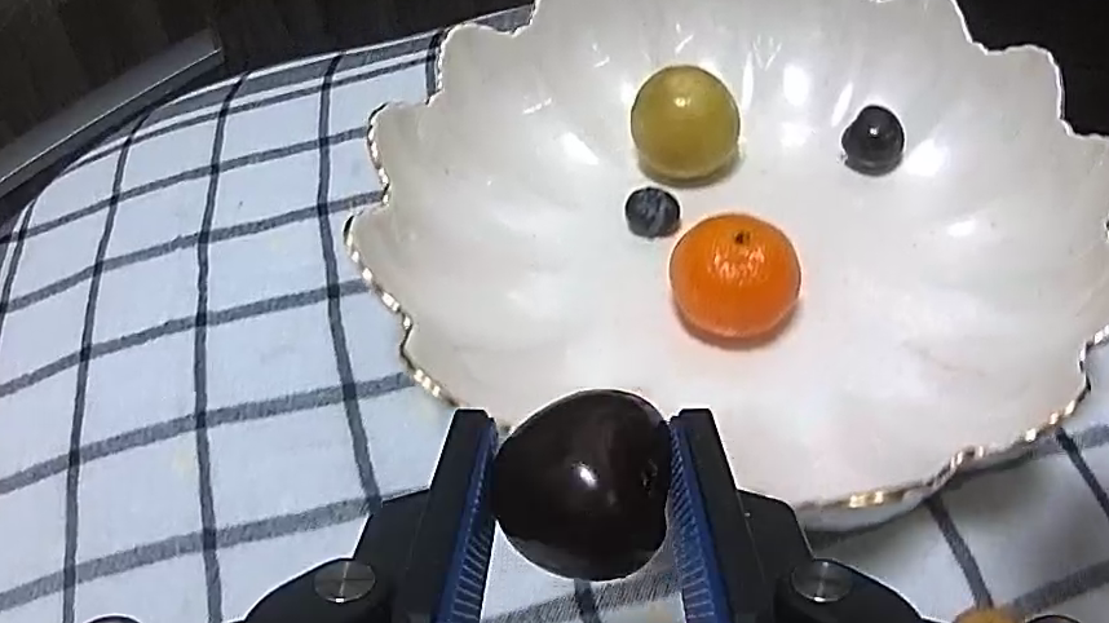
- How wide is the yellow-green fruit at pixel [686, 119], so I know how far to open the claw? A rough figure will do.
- Approx. 46 millimetres
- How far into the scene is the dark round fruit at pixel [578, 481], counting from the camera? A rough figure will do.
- Approx. 104 millimetres
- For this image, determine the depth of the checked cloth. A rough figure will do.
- Approx. 288 millimetres
